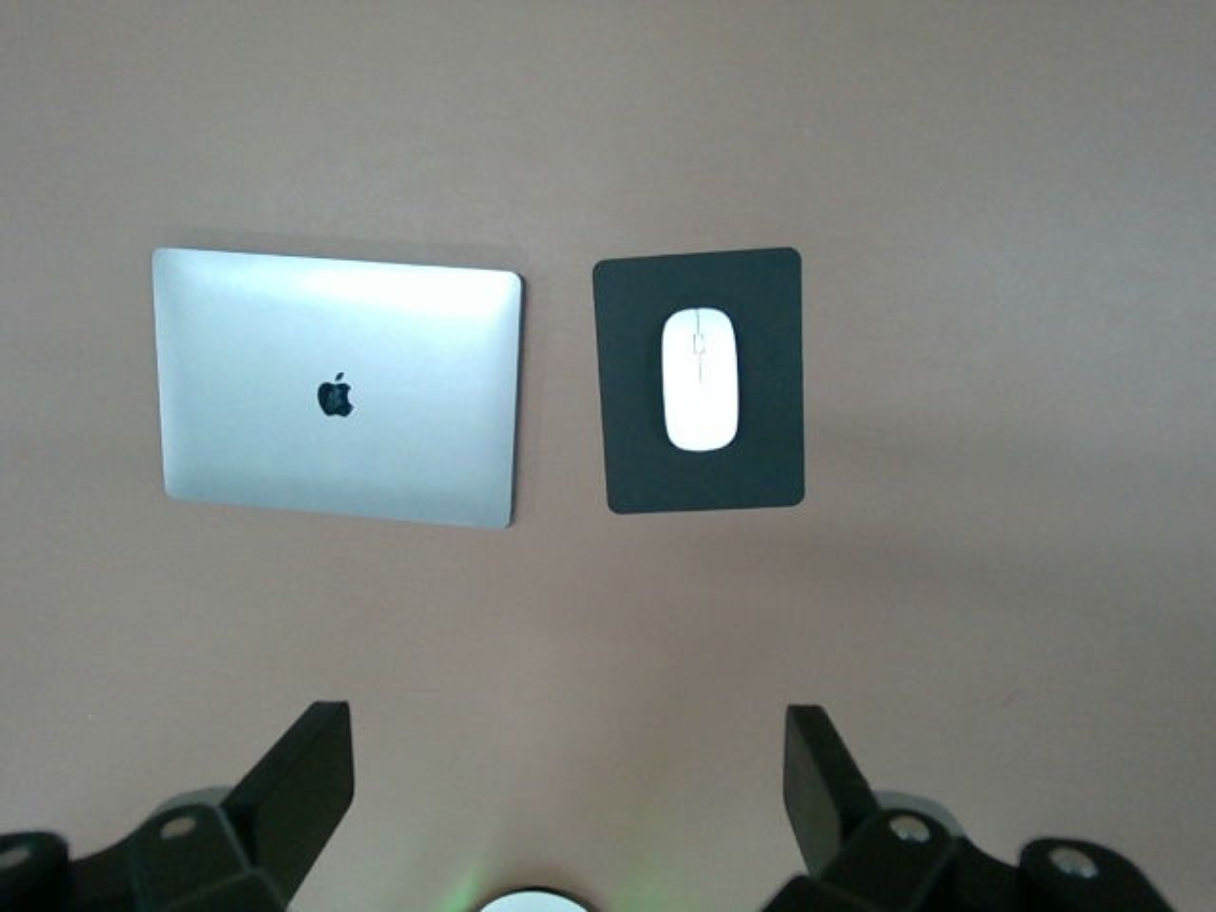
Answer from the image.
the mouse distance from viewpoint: 571 mm.
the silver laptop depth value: 611 mm.
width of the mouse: 58 mm.
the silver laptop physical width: 212 mm.
